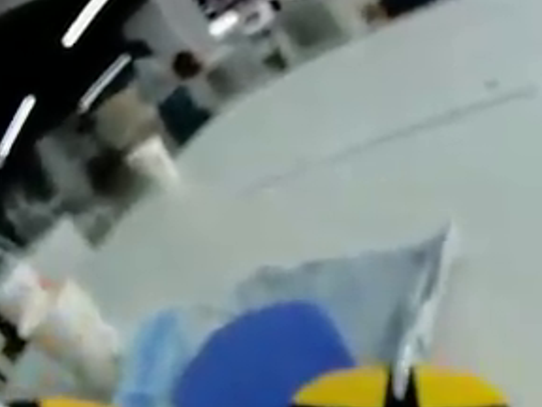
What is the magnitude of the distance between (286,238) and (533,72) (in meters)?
0.240

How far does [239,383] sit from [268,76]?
2821 mm

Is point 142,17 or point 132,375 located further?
point 142,17

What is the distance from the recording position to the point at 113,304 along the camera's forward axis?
0.428 meters

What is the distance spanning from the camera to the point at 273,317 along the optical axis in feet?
0.666

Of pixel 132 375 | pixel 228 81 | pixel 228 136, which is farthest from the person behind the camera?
pixel 228 81

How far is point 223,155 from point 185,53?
2.289 m

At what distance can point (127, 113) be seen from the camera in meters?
4.176

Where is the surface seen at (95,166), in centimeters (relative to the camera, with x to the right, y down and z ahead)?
(-207.7, -38.7, 432.4)

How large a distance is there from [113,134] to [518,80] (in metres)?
4.525

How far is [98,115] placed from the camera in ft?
13.735

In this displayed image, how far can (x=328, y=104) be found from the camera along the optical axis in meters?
0.518

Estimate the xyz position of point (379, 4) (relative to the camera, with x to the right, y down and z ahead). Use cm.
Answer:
(62.9, -128.0, 228.0)

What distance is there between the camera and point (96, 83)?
4263 millimetres

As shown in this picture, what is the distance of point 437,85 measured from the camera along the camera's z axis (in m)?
0.355

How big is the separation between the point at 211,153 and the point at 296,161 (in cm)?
33.6

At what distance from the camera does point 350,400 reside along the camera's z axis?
0.091 meters

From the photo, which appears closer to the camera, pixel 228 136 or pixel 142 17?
pixel 228 136

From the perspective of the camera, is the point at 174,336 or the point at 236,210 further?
the point at 236,210

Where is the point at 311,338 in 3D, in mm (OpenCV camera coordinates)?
(16, 61, 175)

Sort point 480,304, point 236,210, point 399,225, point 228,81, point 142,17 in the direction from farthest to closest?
1. point 142,17
2. point 228,81
3. point 236,210
4. point 399,225
5. point 480,304

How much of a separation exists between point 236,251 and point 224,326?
0.112m

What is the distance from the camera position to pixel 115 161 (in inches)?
171.72
